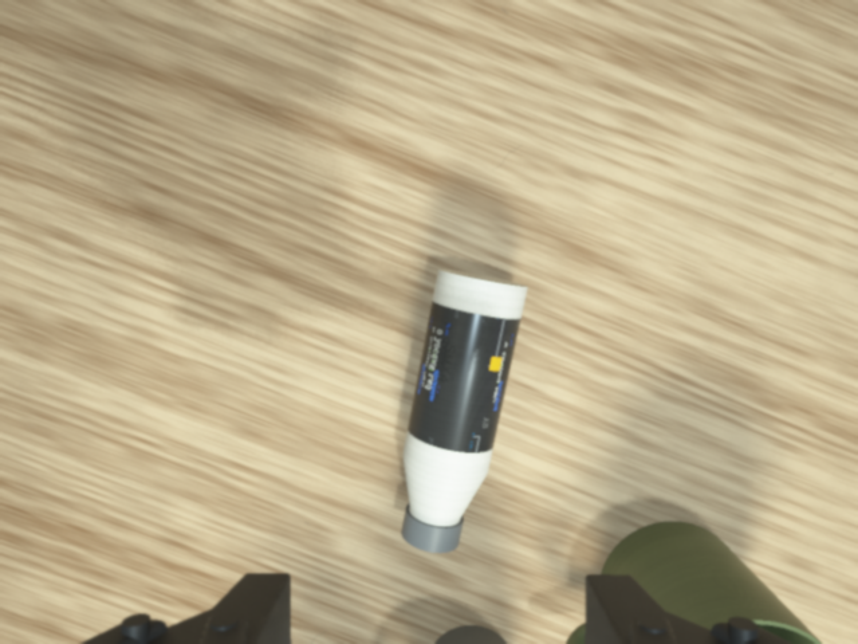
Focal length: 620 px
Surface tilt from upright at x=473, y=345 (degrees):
89°
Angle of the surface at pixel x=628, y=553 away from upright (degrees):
1°
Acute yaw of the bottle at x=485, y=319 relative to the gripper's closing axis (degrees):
79°
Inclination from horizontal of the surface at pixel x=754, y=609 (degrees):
89°
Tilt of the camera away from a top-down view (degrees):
8°
